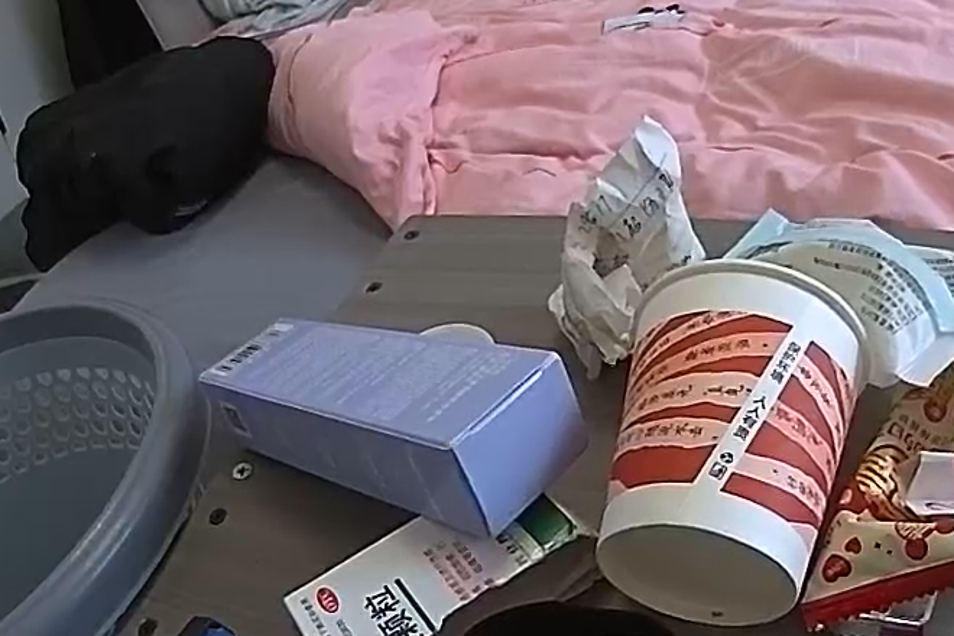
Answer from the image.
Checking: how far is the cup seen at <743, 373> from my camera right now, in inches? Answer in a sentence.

The distance from the camera to the cup seen at <743, 373> is 8.7 inches.

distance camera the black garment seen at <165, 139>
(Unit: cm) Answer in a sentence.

The camera sees the black garment seen at <165, 139> at a depth of 72.7 centimeters.

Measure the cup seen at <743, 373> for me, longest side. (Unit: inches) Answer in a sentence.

The overall length of the cup seen at <743, 373> works out to 3.9 inches.

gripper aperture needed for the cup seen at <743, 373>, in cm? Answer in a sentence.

The cup seen at <743, 373> measures 5.7 centimeters across.

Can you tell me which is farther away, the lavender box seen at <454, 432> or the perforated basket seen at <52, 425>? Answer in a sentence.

Of the two, the lavender box seen at <454, 432> and the perforated basket seen at <52, 425>, the farther is the perforated basket.

